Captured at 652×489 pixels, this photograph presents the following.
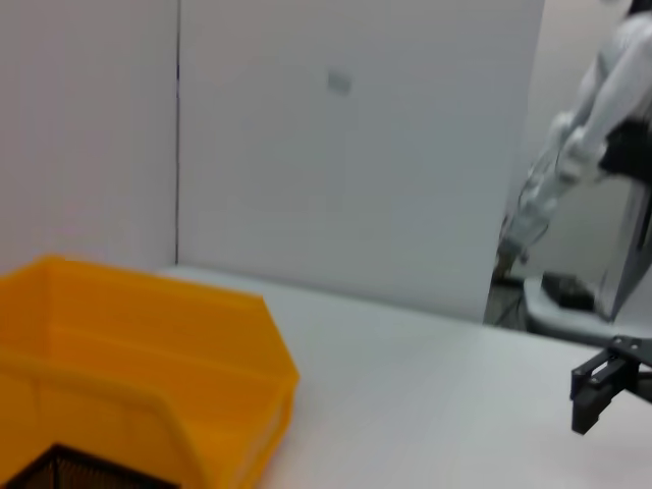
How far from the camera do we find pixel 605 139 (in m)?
1.677

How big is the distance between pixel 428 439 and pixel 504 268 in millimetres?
1506

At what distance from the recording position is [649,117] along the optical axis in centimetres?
173.6

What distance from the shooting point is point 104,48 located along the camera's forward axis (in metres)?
0.603

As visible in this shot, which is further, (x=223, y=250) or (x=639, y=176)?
(x=639, y=176)

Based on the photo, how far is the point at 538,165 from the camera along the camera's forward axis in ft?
5.981

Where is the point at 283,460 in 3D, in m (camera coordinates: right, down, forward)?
(-0.026, 0.159, 0.464)

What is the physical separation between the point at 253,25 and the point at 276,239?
24.9 cm

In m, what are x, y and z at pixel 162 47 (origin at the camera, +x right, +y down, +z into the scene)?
(-0.174, -0.222, 0.694)

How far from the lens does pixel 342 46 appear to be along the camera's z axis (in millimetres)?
676

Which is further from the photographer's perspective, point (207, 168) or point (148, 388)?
point (207, 168)

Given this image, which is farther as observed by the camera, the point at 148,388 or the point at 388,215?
the point at 388,215

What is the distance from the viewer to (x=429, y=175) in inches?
27.57

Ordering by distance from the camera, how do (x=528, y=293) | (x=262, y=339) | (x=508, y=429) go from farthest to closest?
(x=528, y=293) > (x=508, y=429) > (x=262, y=339)

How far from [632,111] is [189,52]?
4.358ft

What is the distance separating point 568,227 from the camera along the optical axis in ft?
7.507

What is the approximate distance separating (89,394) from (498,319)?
207.6 centimetres

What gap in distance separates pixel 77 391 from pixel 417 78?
0.479m

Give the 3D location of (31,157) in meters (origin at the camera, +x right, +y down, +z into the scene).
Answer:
(-0.249, -0.078, 0.541)

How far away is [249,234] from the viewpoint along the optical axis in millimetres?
774

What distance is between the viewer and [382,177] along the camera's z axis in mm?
712

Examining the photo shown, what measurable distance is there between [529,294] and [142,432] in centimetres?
189.1

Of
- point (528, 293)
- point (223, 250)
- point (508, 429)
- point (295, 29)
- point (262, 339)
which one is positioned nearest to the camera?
point (262, 339)
